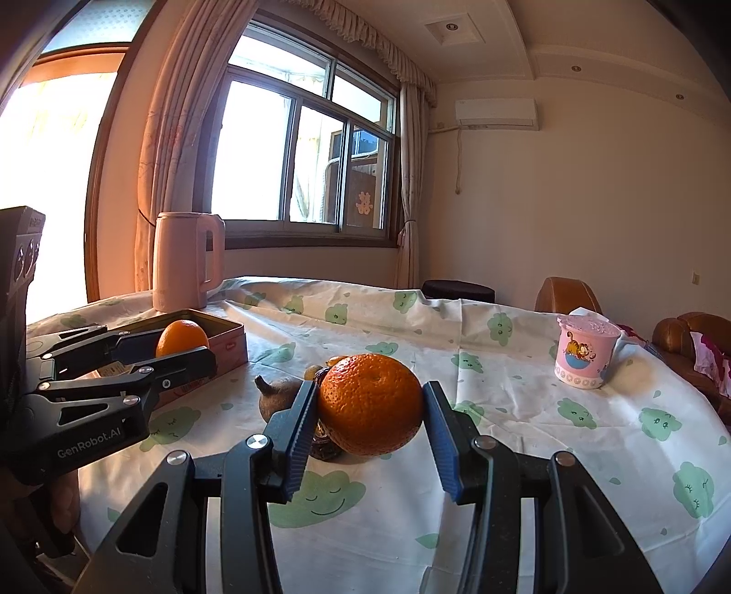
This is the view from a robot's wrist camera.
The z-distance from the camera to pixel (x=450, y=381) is 12.4 inches.
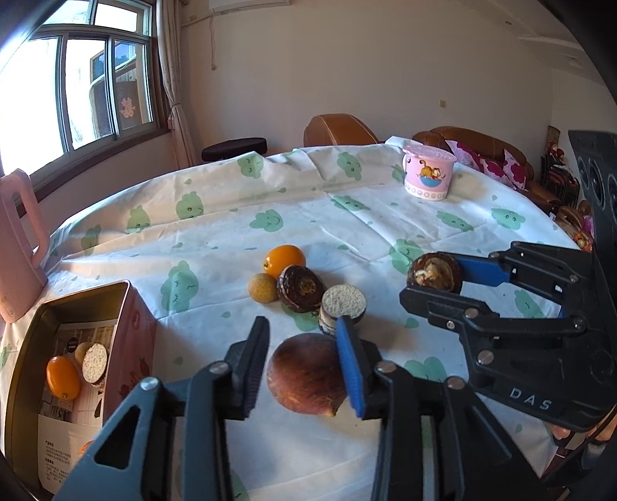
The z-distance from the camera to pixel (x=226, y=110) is 79.1 inches.
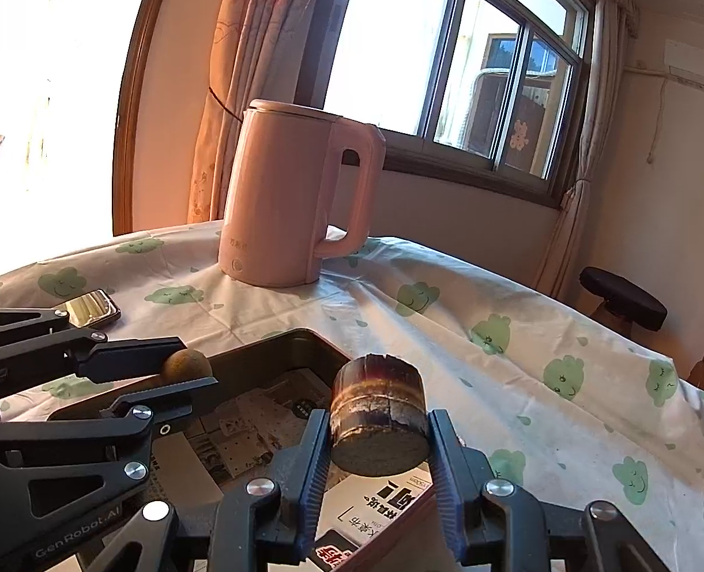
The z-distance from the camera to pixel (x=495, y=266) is 74.9 inches.
